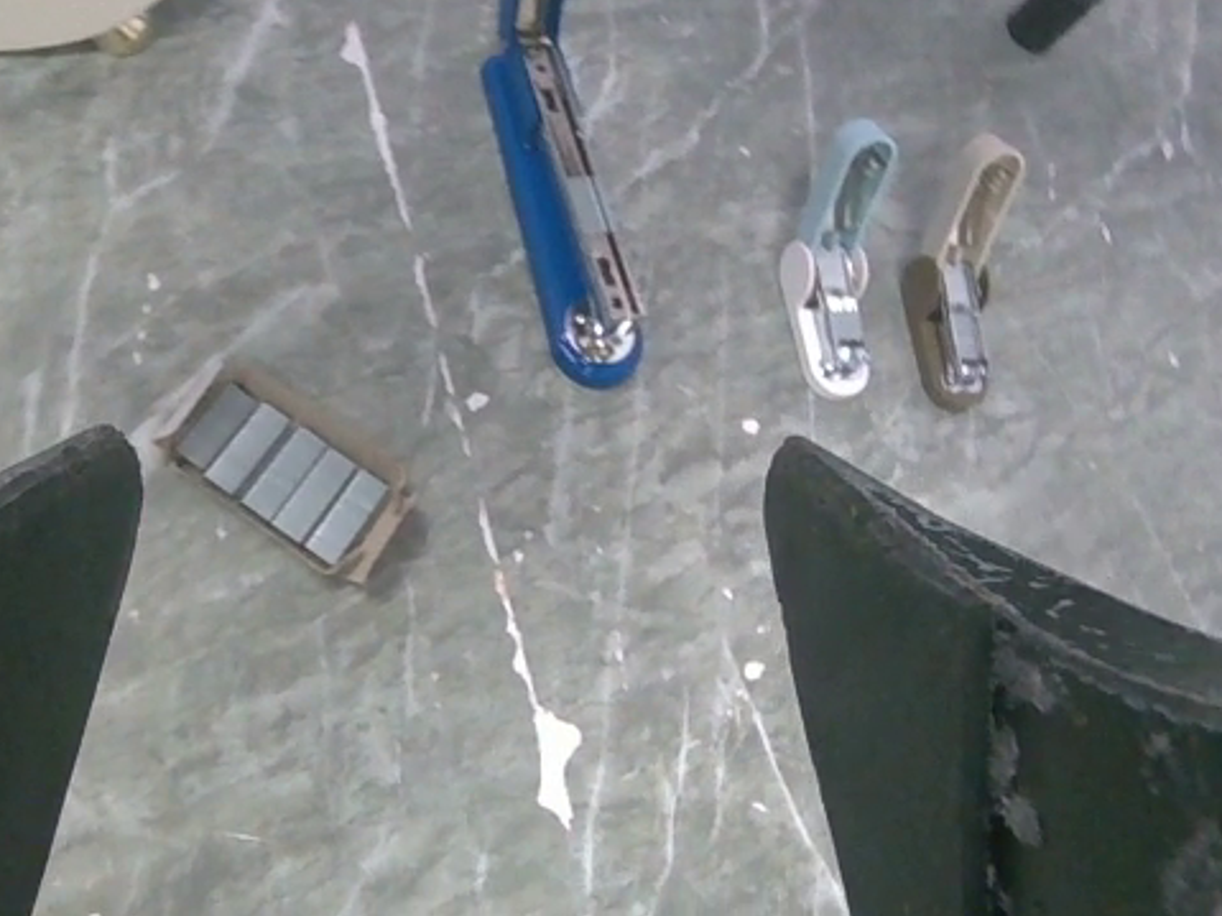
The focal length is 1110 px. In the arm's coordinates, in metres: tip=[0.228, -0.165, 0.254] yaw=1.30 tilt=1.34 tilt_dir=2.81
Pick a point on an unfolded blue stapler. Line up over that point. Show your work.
Unfolded blue stapler: at (549, 223)
Going straight down, the gripper lands at: (293, 679)
Error right in the image ≈ 0.084 m
Error up in the image ≈ 0.178 m
Image right, in the arm's axes = (cos(yaw), sin(yaw)) = (cos(1.30), sin(1.30)) = (0.267, 0.964)
Image up, in the arm's axes = (-sin(yaw), cos(yaw)) = (-0.964, 0.267)
Move = error right × image right + error up × image up = 0.084 × (0.267, 0.964) + 0.178 × (-0.964, 0.267) = (-0.149, 0.129) m
New position = tip + move = (0.228, -0.165) + (-0.149, 0.129) = (0.079, -0.036) m
Length of the move = √((-0.149)² + 0.129²) = 0.197 m
Lined up already (within 0.02 m)? 0.197 ≥ 0.02, so no
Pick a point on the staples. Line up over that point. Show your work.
Staples: at (289, 475)
Going straight down, the gripper lands at: (293, 679)
Error right in the image ≈ -0.008 m
Error up in the image ≈ 0.067 m
Image right, in the arm's axes = (cos(yaw), sin(yaw)) = (cos(1.30), sin(1.30)) = (0.267, 0.964)
Image up, in the arm's axes = (-sin(yaw), cos(yaw)) = (-0.964, 0.267)
Move = error right × image right + error up × image up = -0.008 × (0.267, 0.964) + 0.067 × (-0.964, 0.267) = (-0.067, 0.010) m
New position = tip + move = (0.228, -0.165) + (-0.067, 0.010) = (0.161, -0.155) m
Length of the move = √((-0.067)² + 0.010²) = 0.068 m
Lined up already (within 0.02 m)? 0.068 ≥ 0.02, so no
